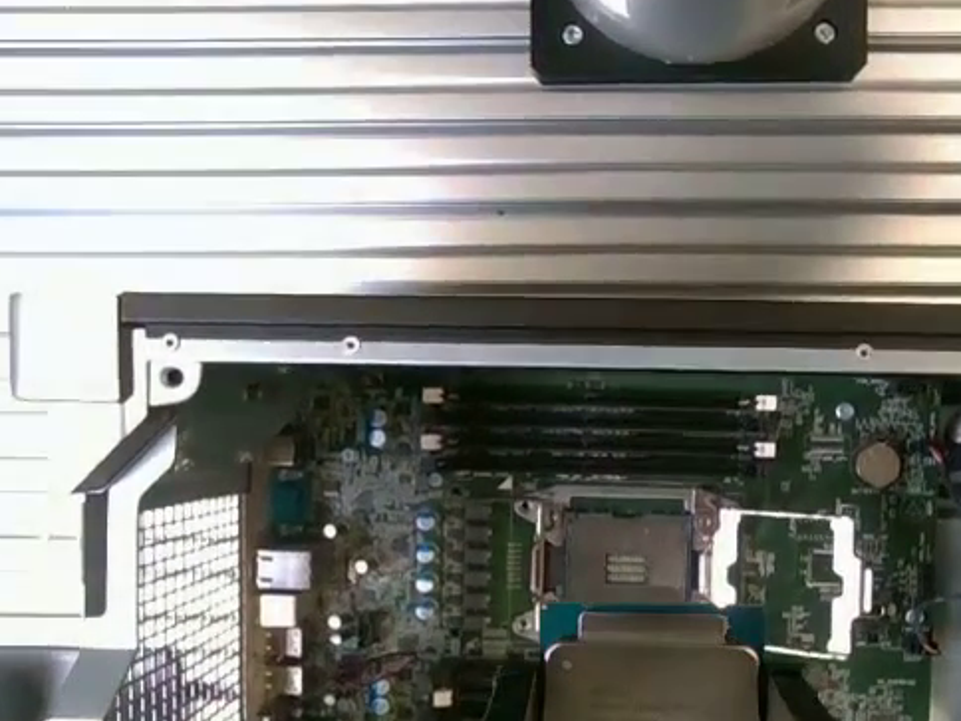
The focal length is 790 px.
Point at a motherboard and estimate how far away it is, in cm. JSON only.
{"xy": [461, 521], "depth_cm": 36.5}
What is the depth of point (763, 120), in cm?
37.8
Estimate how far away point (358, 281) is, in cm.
38.4
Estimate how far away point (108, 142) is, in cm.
38.5
